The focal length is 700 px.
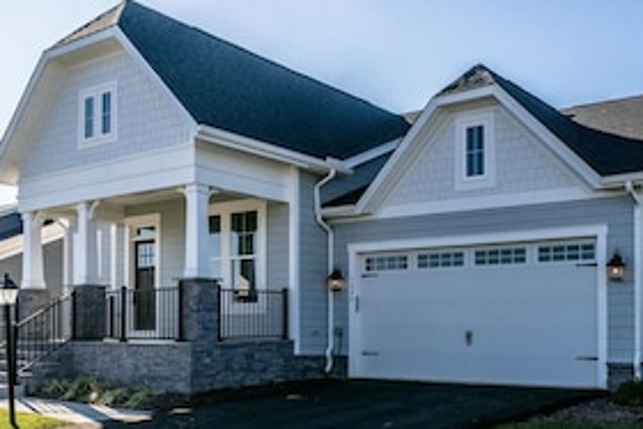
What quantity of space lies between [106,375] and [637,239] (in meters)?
9.77

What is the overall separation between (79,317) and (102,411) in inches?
148

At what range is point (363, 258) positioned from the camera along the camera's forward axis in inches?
563

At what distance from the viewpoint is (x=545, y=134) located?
12.0 meters

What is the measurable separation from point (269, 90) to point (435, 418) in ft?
32.7

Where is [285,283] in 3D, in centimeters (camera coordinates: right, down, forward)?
(-70, 144, 1444)

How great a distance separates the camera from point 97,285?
49.0 feet

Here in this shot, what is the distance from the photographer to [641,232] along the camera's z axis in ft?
36.0

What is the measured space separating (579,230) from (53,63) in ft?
36.2

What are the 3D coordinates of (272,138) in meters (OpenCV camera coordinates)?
(-0.92, -1.43, 14.48)

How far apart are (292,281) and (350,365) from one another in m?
2.07

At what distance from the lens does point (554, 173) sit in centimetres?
1195

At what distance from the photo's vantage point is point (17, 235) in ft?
88.1

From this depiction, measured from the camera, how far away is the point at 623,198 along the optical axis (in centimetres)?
1120

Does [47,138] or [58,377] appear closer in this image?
[58,377]

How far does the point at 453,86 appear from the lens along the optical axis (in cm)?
1330

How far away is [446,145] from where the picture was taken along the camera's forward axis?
13.4 m

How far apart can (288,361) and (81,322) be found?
423 centimetres

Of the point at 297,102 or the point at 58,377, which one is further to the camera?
the point at 297,102

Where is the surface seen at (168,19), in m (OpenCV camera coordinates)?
(-3.22, -4.11, 16.53)
